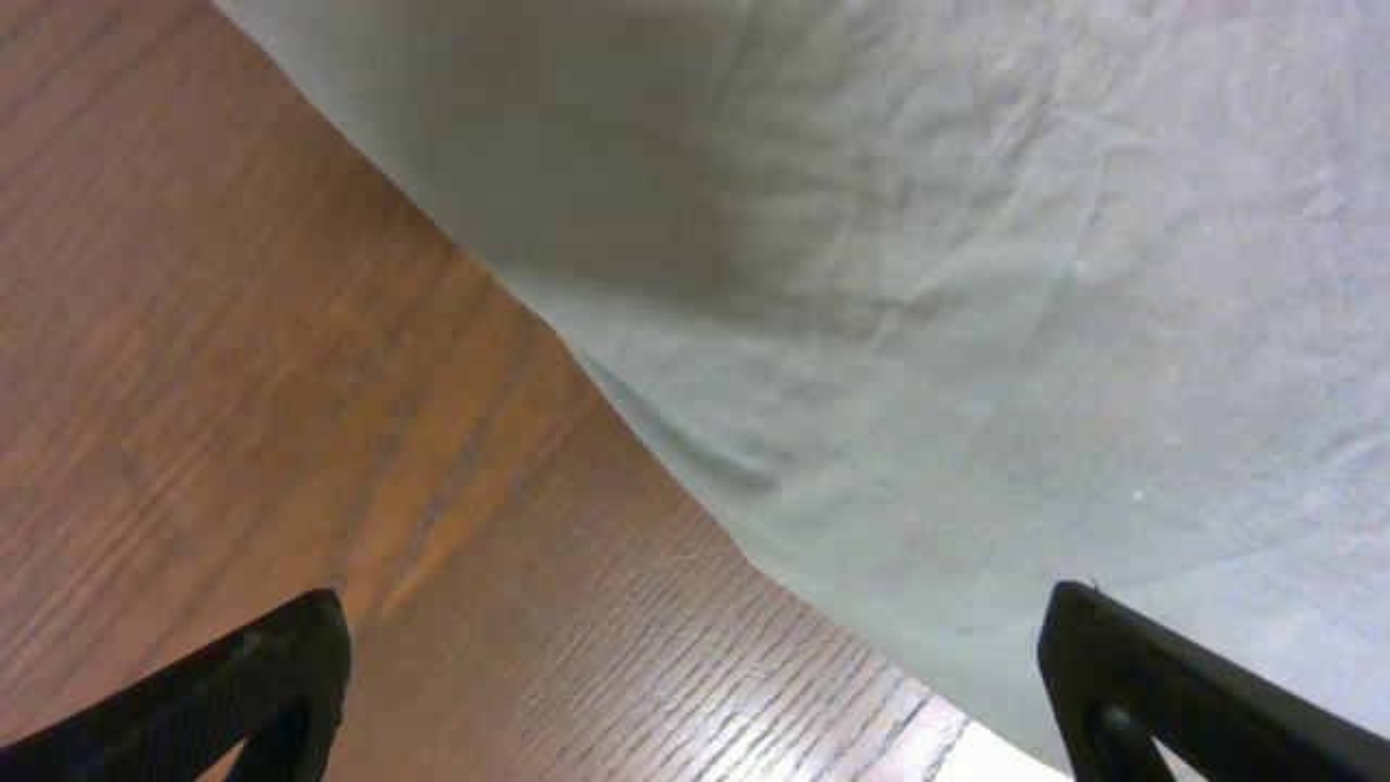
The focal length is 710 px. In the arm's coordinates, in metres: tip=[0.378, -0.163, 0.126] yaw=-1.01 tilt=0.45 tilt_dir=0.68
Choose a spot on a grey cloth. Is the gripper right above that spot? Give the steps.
Grey cloth: at (943, 250)
Spot straight below the gripper: (710, 518)
Offset right in the image ≈ 0.061 m
Offset up in the image ≈ 0.073 m
Image right, in the arm's axes = (cos(yaw), sin(yaw)) = (cos(-1.01), sin(-1.01)) = (0.532, -0.847)
Image up, in the arm's axes = (-sin(yaw), cos(yaw)) = (0.847, 0.532)
Move = offset right × image right + offset up × image up = 0.061 × (0.532, -0.847) + 0.073 × (0.847, 0.532) = (0.094, -0.013) m
Goal = tip + move = (0.378, -0.163) + (0.094, -0.013) = (0.472, -0.176) m
Length of the move = √(0.094² + (-0.013)²) = 0.095 m
Lined up (within 0.02 m)? 0.095 ≥ 0.02, so no
